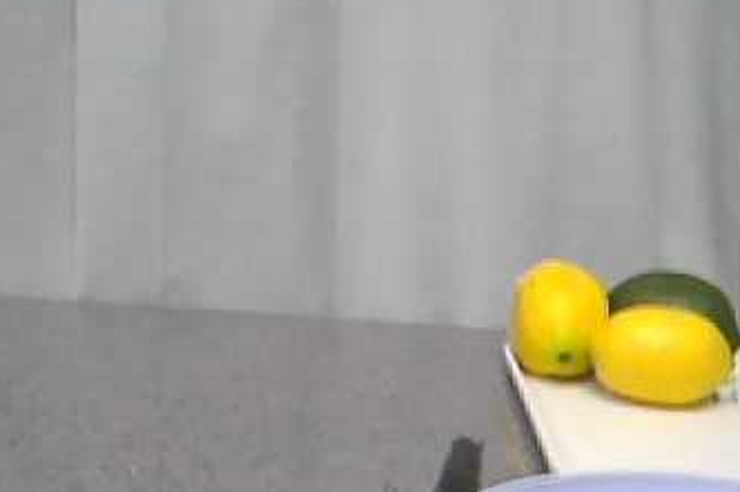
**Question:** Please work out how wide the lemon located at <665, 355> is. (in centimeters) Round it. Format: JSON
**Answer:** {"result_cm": 8}

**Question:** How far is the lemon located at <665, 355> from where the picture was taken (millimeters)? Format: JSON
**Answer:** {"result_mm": 621}

